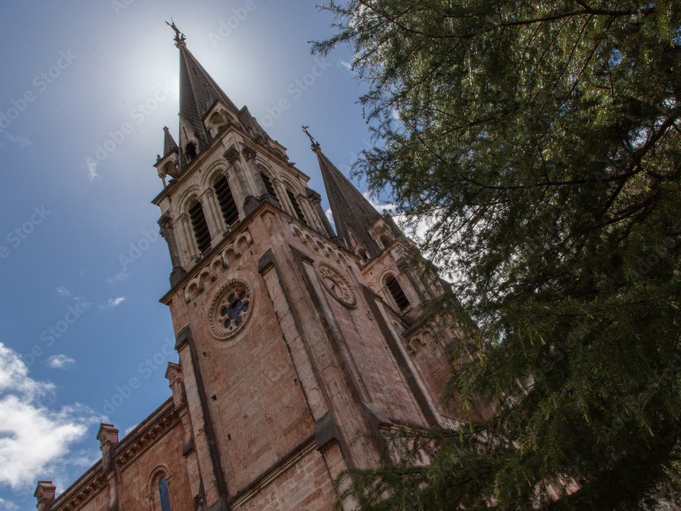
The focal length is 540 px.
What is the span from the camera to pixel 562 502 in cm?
528

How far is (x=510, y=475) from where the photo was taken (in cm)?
459

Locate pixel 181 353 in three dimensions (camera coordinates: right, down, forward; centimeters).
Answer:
(-450, 278, 1512)

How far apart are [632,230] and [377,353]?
998 centimetres

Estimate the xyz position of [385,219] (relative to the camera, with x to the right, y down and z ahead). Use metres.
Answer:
(0.60, -0.48, 7.20)

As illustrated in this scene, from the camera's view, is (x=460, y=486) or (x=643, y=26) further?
(x=460, y=486)

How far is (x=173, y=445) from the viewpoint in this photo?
54.9ft

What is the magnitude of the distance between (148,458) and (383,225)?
710 inches

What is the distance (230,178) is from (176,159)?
513 cm

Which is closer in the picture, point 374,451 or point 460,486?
point 460,486

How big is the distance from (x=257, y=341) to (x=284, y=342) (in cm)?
108

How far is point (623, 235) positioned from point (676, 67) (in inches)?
61.1

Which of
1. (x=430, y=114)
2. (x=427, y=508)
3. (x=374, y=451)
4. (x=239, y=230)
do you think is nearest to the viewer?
(x=427, y=508)

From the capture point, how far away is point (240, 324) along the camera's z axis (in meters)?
14.3

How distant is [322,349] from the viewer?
12.1 m

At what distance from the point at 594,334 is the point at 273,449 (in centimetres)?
913

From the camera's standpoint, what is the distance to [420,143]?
264 inches

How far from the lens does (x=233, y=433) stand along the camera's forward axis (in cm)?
1295

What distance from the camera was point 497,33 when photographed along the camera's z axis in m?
5.87

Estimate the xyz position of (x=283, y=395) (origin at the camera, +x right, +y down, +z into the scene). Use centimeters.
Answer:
(-133, 323, 1232)

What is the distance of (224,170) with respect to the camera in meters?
18.9

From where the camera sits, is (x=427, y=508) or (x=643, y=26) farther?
(x=427, y=508)

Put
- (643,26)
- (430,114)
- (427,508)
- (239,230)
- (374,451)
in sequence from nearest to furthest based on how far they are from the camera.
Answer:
(643,26) < (427,508) < (430,114) < (374,451) < (239,230)
